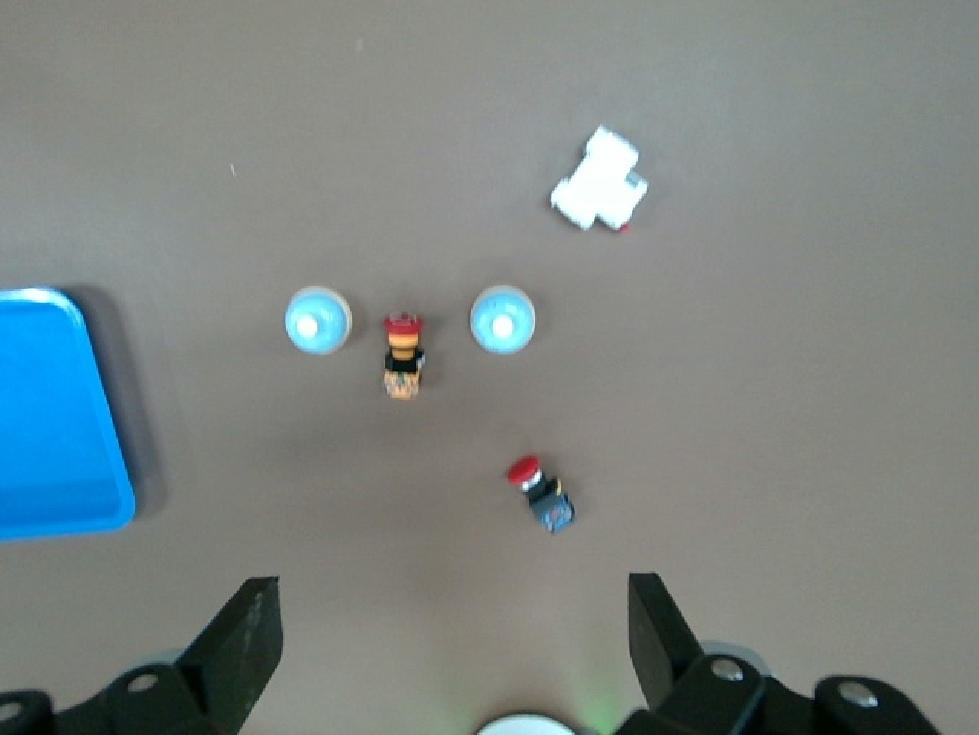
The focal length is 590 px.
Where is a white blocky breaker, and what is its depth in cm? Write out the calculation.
Location: (603, 190)
Edge pixels: (577, 224), (632, 146)
Apparent size = sqrt((632 - 577)^2 + (224 - 146)^2) = 95 px
Real size: about 8.0 cm
Distance = focal length * real size / apparent size = 590 * 8.0 / 95 = 49.7 cm
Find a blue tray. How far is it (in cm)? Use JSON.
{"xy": [63, 467], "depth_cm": 65.1}
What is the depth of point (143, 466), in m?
0.65
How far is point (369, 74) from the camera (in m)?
0.54
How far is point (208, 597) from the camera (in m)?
0.69
